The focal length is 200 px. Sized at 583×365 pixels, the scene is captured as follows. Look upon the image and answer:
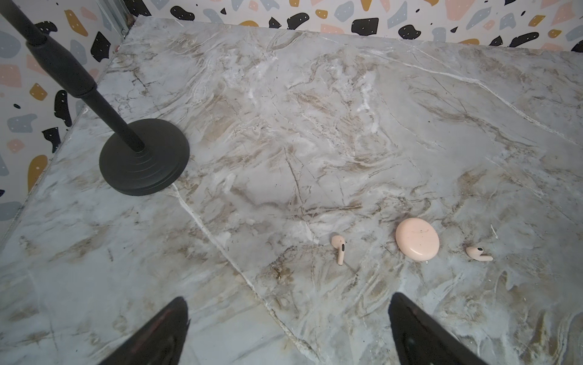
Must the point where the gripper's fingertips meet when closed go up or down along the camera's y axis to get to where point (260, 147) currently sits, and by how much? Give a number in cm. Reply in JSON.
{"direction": "up", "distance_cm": 11.6}

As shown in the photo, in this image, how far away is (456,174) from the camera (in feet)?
1.020

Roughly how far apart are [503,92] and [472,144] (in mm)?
158

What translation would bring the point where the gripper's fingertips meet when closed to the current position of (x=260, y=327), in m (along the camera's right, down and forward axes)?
(-0.028, 0.086, 0.129)

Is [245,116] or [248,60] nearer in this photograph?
[245,116]

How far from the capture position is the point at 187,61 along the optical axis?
1.268 ft

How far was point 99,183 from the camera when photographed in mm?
283

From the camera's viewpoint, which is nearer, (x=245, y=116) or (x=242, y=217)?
(x=242, y=217)

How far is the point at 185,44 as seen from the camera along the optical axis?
1.330ft

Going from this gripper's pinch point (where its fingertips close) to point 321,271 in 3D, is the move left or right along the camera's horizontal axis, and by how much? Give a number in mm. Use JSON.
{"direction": "right", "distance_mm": 41}

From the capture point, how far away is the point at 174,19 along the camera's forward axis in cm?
45.5

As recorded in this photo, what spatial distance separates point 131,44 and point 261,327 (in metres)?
0.521

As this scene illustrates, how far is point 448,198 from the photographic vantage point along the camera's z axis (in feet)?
0.965

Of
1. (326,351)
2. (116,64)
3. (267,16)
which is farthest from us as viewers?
(267,16)

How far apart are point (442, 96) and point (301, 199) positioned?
1.089ft

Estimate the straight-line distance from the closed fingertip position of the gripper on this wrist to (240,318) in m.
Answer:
0.161

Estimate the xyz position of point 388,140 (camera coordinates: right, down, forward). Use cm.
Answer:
(16.4, -7.9, 33.2)

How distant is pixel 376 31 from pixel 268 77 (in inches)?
11.20

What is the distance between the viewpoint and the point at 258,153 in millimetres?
311

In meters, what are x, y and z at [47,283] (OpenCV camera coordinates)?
(-0.273, 0.096, 0.232)

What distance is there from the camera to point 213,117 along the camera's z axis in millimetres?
336

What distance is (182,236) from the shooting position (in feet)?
0.847

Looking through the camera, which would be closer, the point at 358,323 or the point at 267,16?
the point at 358,323

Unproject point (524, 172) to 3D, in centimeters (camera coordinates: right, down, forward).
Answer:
(36.7, -3.0, 31.7)

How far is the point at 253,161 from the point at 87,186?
226mm

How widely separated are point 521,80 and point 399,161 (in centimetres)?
33.9

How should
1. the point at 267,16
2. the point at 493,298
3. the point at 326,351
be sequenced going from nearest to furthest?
the point at 326,351 < the point at 493,298 < the point at 267,16
